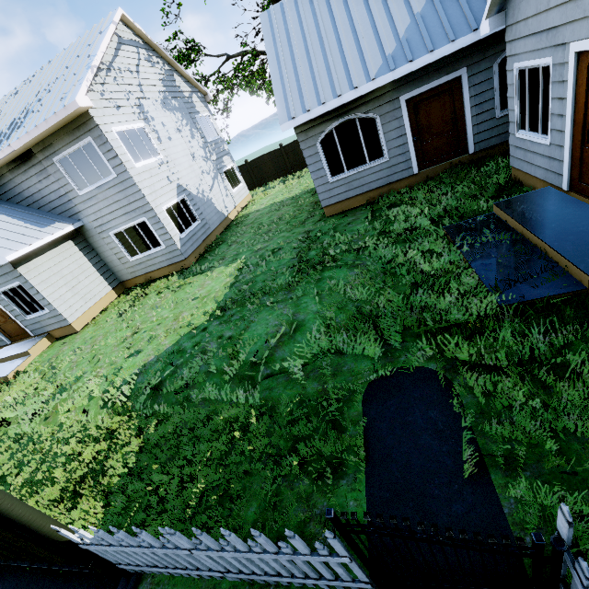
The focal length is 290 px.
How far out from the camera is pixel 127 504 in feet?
14.4

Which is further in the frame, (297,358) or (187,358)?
(187,358)

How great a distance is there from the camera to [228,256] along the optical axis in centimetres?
1168

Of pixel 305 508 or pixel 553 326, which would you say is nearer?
pixel 305 508

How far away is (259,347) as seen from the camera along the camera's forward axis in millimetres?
6016

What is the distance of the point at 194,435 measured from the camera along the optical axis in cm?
506

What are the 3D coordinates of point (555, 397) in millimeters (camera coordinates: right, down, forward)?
(2748, 1081, 3102)

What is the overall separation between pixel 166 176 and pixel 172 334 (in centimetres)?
787

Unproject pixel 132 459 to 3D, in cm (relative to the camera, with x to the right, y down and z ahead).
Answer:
(-277, 282, 502)

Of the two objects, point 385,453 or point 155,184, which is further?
point 155,184

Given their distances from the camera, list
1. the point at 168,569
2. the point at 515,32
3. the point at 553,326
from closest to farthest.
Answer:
the point at 168,569 → the point at 553,326 → the point at 515,32

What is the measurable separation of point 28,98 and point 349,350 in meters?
16.2

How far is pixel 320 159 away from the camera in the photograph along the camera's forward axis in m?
9.70

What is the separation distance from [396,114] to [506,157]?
3557mm

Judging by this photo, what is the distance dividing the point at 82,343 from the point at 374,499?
1082 cm

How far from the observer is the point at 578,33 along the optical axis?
164 inches

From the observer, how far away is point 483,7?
23.6 ft

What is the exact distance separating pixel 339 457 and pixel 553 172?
21.2 ft

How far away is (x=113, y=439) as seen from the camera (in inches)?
219

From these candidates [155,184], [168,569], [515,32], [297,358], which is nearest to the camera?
[168,569]

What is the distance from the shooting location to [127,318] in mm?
10445

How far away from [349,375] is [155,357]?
5079 millimetres

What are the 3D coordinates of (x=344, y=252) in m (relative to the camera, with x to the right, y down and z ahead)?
(1.35, -1.12, 7.90)
